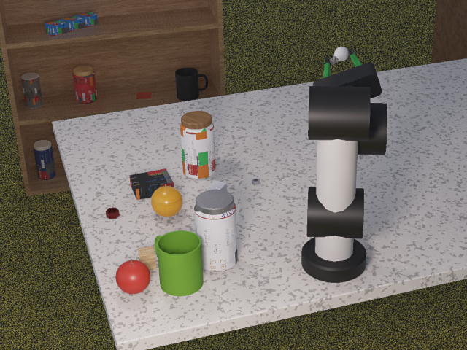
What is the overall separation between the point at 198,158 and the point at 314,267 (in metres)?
0.462

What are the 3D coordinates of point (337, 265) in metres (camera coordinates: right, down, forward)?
(0.200, 0.173, 1.682)

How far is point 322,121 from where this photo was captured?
1508 millimetres

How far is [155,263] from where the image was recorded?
173.9 centimetres

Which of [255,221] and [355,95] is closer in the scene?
[355,95]

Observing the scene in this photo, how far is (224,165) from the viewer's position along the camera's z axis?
211.3 cm

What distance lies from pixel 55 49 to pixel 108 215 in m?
1.536

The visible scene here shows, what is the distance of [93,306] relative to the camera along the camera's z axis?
2734 millimetres

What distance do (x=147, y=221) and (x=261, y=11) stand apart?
339.7 centimetres

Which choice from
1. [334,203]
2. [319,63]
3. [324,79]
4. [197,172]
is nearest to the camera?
[334,203]

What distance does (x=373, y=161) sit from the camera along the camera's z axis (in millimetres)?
2108

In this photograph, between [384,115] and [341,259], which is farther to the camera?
[341,259]

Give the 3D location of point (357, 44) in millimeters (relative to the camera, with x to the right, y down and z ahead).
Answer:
(655, -690, 4614)

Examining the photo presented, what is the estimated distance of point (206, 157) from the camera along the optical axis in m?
2.025

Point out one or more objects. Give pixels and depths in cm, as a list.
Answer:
- box (149, 182): 199.1 cm
- bulb (339, 55): 182.9 cm

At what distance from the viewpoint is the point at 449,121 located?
228.4cm

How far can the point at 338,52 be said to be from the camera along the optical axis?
183.0 centimetres

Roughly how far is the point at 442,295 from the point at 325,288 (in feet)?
3.835
